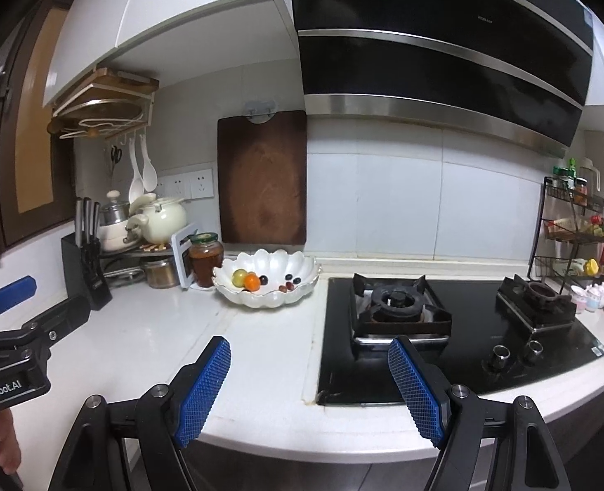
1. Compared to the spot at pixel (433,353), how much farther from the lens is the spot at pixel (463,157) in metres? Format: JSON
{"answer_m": 0.23}
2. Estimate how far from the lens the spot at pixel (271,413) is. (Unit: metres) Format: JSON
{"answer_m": 0.31}
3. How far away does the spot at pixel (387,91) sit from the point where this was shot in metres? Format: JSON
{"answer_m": 0.51}
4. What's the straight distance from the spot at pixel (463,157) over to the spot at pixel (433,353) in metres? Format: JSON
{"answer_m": 0.58}
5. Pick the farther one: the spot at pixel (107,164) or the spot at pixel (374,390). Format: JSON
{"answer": "spot at pixel (107,164)"}
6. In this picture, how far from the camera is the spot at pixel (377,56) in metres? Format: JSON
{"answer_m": 0.45}
